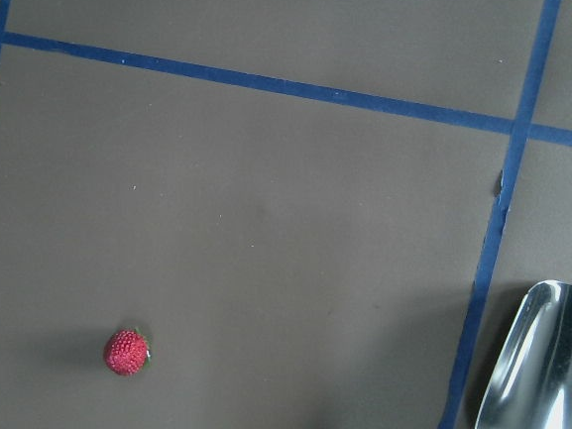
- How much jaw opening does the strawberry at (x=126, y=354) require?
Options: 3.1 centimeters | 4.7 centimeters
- 3.1 centimeters
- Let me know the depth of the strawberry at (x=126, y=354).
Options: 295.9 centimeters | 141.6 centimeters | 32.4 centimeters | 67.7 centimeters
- 32.4 centimeters
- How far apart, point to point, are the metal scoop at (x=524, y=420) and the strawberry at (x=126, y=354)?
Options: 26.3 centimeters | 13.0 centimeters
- 26.3 centimeters
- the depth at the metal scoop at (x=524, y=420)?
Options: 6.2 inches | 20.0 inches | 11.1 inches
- 11.1 inches
